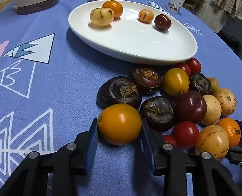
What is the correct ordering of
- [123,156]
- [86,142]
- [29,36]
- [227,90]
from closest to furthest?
[86,142]
[123,156]
[227,90]
[29,36]

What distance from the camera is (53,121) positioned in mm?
124

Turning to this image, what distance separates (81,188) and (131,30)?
272mm

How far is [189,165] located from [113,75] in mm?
140

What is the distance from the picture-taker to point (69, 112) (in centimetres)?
13.4

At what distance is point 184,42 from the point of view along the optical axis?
23.7cm

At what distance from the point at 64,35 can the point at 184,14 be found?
1.755 ft

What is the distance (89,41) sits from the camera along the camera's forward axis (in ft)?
0.495

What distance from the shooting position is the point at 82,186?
9.5 centimetres

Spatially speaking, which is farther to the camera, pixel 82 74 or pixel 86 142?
pixel 82 74

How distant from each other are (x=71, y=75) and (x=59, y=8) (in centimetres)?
29.6

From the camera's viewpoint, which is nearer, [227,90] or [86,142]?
[86,142]

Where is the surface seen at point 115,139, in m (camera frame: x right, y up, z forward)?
(-0.004, -0.034, 0.103)

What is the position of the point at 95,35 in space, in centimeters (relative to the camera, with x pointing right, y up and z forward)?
(-4.5, 10.9, 20.7)

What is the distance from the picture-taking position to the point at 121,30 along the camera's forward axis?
0.233 m

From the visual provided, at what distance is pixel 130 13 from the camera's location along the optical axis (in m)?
0.291

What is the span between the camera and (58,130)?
0.392ft
